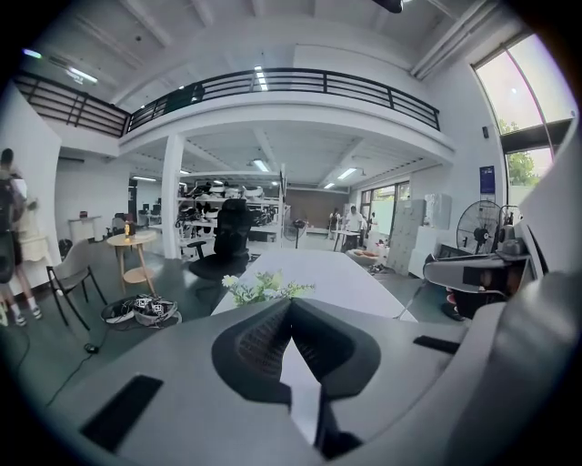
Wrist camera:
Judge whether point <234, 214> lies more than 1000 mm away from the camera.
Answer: yes
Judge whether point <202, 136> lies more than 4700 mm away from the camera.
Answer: no
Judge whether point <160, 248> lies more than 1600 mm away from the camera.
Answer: yes
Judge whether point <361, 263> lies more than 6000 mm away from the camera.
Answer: no
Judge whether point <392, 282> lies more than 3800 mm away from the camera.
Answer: no
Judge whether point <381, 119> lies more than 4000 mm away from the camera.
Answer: no
